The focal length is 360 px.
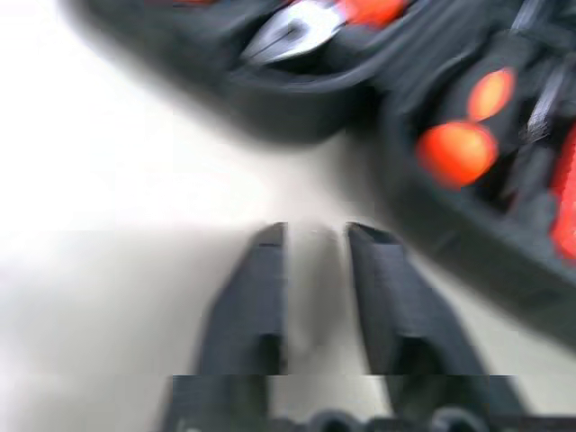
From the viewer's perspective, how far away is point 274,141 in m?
0.122

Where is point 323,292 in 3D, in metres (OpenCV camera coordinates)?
(0.010, 0.022, 0.104)

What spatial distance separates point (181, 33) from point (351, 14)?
5.8cm

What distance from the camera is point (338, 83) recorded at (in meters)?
0.108

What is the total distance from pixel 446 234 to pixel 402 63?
0.197ft

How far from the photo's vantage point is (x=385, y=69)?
0.379 feet

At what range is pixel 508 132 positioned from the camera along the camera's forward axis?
4.50 inches

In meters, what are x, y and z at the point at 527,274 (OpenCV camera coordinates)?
(0.063, 0.015, 0.093)

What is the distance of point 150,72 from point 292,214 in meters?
0.075

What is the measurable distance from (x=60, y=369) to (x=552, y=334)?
0.439 ft

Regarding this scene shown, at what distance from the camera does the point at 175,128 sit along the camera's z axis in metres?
0.120

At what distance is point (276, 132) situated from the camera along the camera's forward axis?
119mm

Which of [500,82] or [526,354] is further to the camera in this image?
[500,82]

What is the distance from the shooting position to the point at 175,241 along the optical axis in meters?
0.101

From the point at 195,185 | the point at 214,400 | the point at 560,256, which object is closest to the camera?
the point at 214,400

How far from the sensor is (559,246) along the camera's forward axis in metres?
0.094

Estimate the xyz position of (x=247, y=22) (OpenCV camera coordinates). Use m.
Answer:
(-0.013, -0.062, 0.113)

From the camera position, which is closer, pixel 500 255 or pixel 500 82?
pixel 500 255

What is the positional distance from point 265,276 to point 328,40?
0.259 feet

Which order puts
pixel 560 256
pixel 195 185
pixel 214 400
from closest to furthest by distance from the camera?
pixel 214 400
pixel 560 256
pixel 195 185

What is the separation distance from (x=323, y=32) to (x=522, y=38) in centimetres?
8.6

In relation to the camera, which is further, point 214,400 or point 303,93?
point 303,93

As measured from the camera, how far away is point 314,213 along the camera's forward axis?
11.3 centimetres
